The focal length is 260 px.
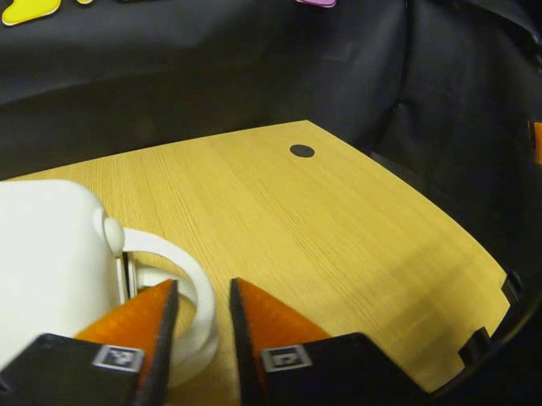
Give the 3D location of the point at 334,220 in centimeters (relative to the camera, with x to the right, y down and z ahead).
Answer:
(10.2, 3.4, 39.9)

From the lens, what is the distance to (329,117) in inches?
27.10

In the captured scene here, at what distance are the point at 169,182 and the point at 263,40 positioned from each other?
1.305ft

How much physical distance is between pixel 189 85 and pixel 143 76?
9.5cm

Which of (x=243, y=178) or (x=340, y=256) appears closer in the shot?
(x=340, y=256)

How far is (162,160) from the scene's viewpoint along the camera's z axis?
0.465 meters

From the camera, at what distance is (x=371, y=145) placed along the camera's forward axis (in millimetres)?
827

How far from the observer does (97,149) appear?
1.331ft

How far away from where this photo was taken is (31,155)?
0.319 meters

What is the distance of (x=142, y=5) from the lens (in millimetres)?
265

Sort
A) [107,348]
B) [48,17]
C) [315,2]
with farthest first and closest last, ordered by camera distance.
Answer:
1. [315,2]
2. [48,17]
3. [107,348]

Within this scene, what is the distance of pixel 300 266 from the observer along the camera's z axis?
1.072 feet

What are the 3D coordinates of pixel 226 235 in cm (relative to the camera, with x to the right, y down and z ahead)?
(-6.2, 5.3, 35.6)

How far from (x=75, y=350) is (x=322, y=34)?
71.4 centimetres

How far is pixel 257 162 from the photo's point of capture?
49.9cm

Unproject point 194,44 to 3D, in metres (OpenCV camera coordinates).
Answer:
(-0.128, -0.338, 0.373)

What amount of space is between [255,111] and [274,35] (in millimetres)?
211

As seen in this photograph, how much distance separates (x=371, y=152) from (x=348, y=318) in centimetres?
72.5

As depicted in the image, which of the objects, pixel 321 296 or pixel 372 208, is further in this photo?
pixel 372 208

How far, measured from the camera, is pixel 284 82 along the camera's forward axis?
0.543 meters

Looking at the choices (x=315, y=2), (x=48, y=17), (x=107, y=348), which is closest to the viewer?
(x=107, y=348)

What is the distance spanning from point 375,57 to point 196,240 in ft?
2.405

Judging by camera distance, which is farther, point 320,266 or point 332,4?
point 332,4
